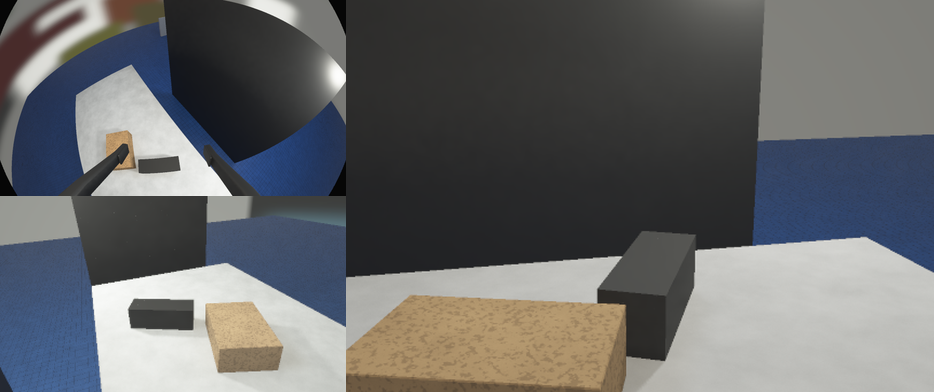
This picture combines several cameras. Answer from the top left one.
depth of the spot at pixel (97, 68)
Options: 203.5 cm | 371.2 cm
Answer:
203.5 cm
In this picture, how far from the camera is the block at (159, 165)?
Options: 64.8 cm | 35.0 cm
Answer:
35.0 cm
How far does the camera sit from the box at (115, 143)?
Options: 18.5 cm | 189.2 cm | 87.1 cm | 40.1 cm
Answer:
40.1 cm
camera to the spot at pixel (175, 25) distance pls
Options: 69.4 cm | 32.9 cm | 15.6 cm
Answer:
69.4 cm
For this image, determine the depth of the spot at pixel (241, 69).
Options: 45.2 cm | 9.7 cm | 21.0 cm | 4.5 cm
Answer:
45.2 cm
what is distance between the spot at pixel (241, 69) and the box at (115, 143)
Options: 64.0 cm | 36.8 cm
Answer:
64.0 cm
